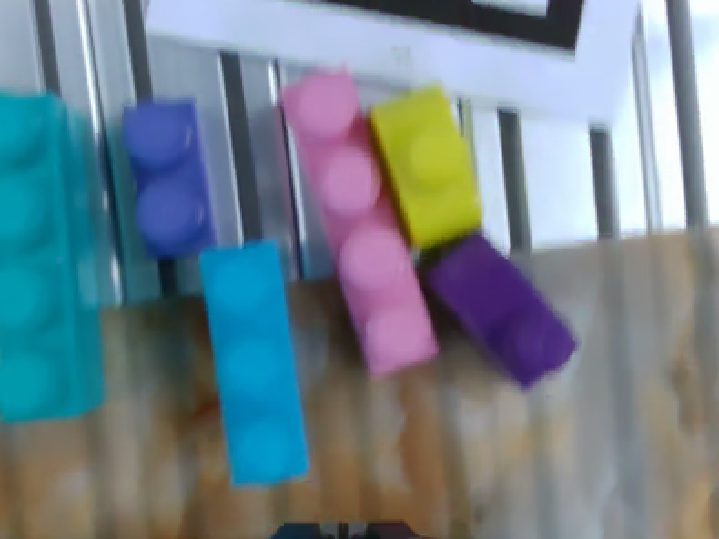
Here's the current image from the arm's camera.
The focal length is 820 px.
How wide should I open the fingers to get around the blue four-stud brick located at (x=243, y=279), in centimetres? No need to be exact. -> 3 cm
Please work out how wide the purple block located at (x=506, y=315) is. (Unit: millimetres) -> 32 mm
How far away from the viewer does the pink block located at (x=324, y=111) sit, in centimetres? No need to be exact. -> 33 cm
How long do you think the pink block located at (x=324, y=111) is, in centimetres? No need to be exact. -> 12 cm
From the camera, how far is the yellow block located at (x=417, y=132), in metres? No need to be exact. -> 0.32 m
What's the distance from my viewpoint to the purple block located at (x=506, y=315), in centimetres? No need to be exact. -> 33 cm
